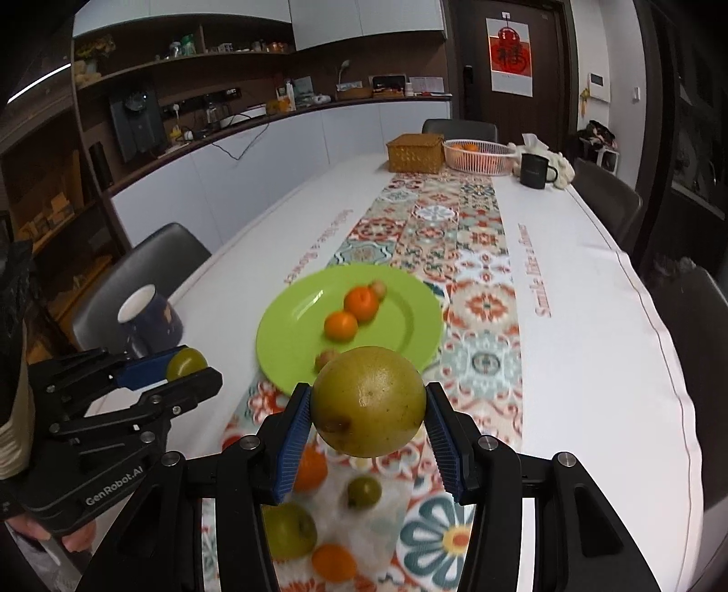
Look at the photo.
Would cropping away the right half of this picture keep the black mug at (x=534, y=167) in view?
No

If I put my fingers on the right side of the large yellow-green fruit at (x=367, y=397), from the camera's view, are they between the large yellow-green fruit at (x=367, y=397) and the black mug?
Yes

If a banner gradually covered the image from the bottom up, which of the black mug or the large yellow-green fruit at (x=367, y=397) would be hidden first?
The large yellow-green fruit

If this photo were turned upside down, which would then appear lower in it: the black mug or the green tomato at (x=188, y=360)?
The black mug

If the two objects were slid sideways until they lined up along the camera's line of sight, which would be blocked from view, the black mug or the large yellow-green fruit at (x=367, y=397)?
The black mug

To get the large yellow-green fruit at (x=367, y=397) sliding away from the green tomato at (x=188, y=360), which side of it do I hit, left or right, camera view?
Left

